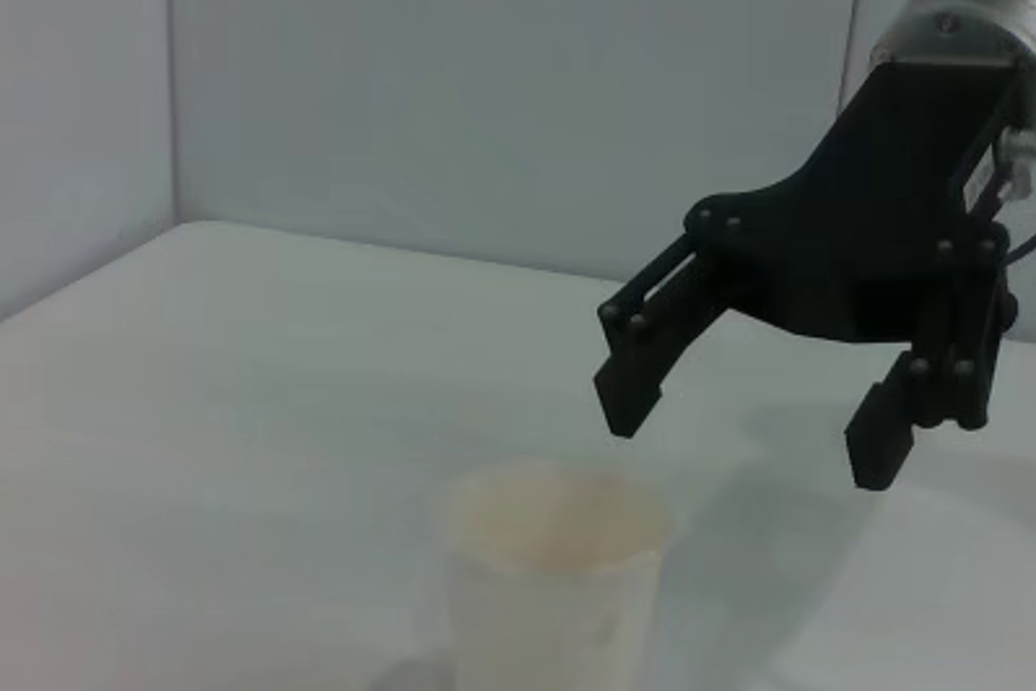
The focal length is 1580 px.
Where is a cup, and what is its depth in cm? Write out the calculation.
Position in the image: (543, 624)
Opposite edges: (447, 609), (645, 638)
Apparent size = sqrt((645 - 447)^2 + (638 - 609)^2) = 200 px
Real size ≈ 6.0 cm
Depth = focal length * real size / apparent size = 1580 * 6.0 / 200 = 47.4 cm
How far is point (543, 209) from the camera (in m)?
0.918
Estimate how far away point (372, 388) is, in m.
0.754
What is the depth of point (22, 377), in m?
0.739
